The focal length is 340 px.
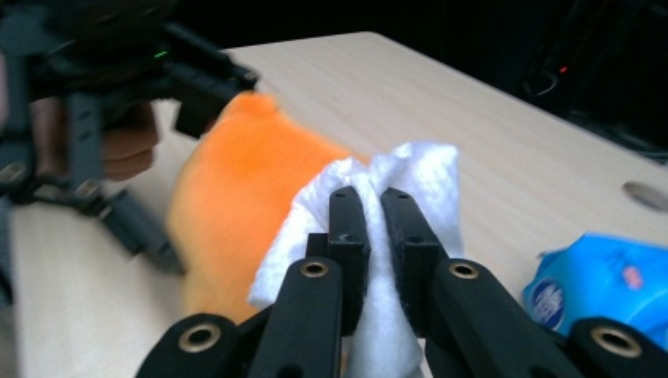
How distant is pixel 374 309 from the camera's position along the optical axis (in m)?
0.077

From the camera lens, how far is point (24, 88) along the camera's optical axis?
0.140 m

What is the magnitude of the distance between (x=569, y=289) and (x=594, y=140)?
0.345 meters

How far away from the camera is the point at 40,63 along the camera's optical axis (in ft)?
0.478

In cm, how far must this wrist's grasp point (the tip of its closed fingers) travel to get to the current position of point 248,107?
9.0

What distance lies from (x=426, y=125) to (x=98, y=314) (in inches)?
14.77

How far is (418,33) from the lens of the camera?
4.613ft

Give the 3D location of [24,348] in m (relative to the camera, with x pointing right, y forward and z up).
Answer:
(-0.171, 0.188, -0.088)

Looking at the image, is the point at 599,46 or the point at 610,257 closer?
the point at 610,257

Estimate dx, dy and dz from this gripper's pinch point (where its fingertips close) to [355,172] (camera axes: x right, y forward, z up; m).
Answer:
(-0.001, 0.005, 0.012)

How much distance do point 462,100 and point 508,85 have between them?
1.363 metres

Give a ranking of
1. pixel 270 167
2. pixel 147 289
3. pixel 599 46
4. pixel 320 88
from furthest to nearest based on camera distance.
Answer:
pixel 599 46
pixel 320 88
pixel 147 289
pixel 270 167

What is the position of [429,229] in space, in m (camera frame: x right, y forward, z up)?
(0.022, 0.080, -0.009)

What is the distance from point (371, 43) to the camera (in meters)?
0.656

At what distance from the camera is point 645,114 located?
1658 millimetres

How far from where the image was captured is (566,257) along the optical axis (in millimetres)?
205

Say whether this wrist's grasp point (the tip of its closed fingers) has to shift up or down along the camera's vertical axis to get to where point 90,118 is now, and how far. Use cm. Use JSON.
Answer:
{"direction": "up", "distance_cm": 3.7}

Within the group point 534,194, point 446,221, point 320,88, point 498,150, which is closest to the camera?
point 446,221

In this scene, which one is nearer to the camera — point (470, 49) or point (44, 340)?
point (44, 340)

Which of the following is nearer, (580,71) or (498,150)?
(498,150)

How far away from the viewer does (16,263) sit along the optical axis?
0.227 m

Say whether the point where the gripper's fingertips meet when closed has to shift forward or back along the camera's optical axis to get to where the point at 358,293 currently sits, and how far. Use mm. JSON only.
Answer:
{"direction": "back", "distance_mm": 37}

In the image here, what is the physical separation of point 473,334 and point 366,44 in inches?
26.24

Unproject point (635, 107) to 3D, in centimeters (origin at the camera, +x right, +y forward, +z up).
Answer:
(148.0, 166.6, 39.7)

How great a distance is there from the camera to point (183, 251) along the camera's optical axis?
0.449ft

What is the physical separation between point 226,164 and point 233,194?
18 mm

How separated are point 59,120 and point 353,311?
166mm
